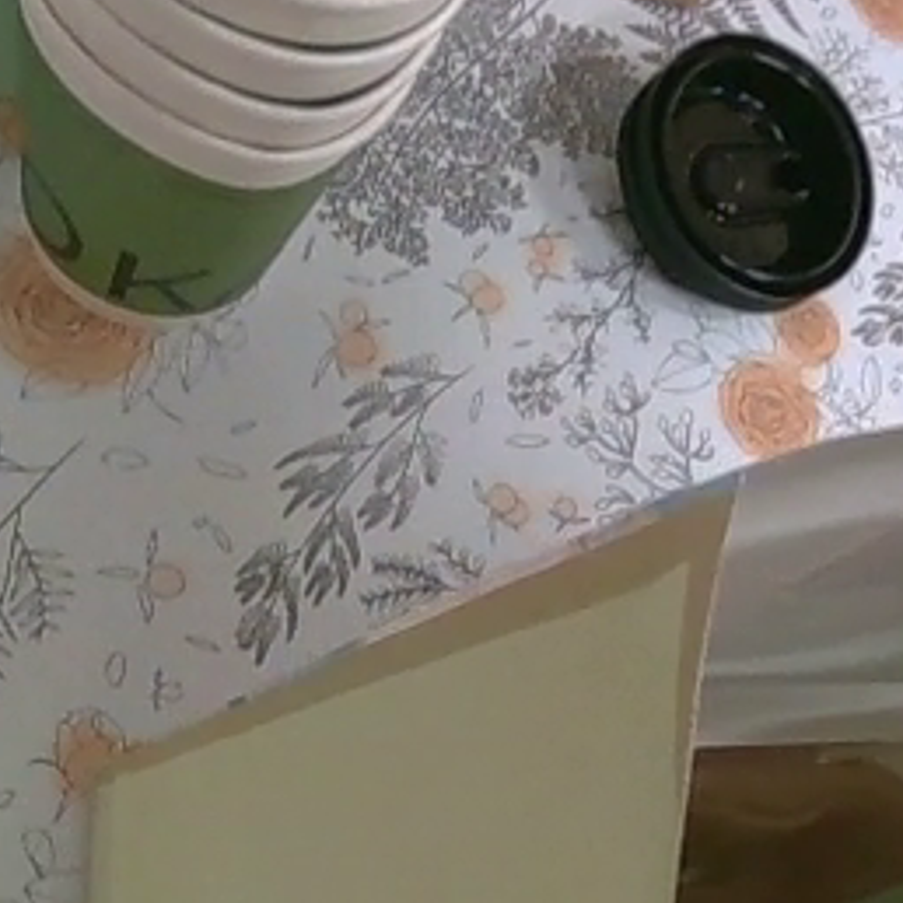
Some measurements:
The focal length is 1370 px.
Input: How wide is the black lid, for grasping purposes? Tell me briefly.
Output: The physical width of the black lid comes out to 88 millimetres.
Input: camera to the black lid distance pls
Tell me briefly.
Output: Seen from the camera, the black lid lies at a depth of 461 millimetres.
